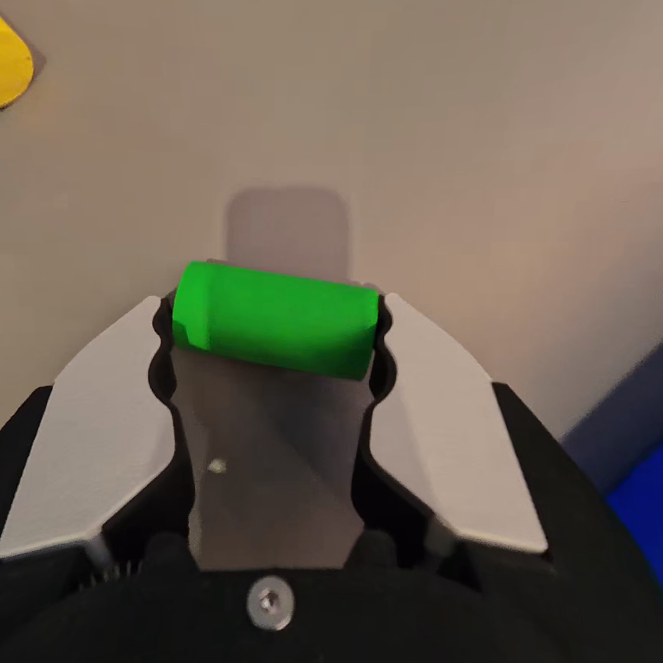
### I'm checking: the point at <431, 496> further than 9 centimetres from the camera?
No.

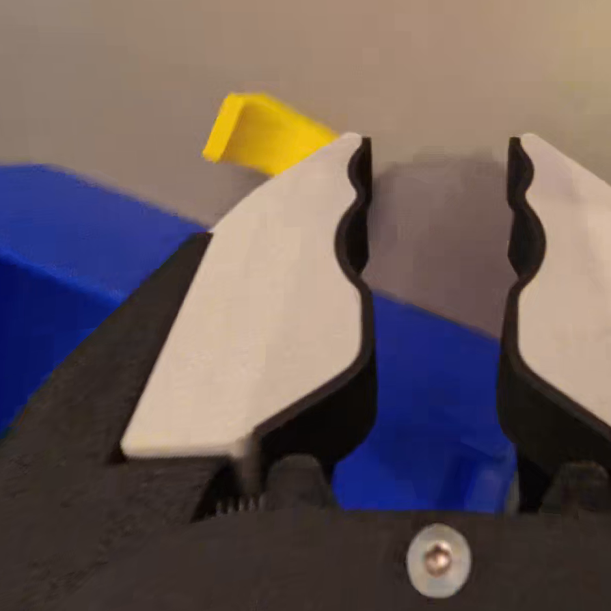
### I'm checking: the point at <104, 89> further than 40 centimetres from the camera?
No.

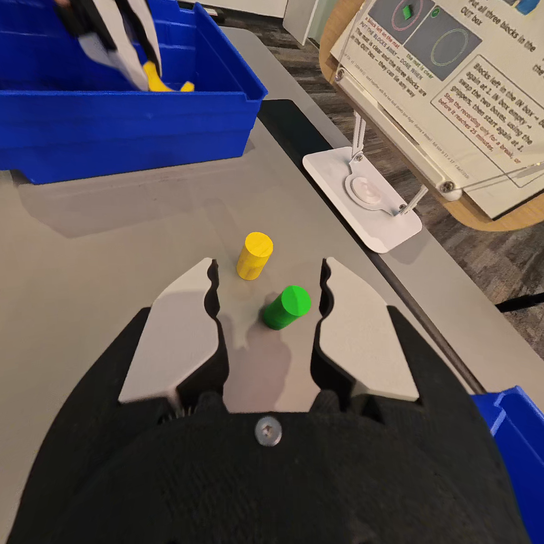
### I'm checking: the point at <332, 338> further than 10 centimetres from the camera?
No.

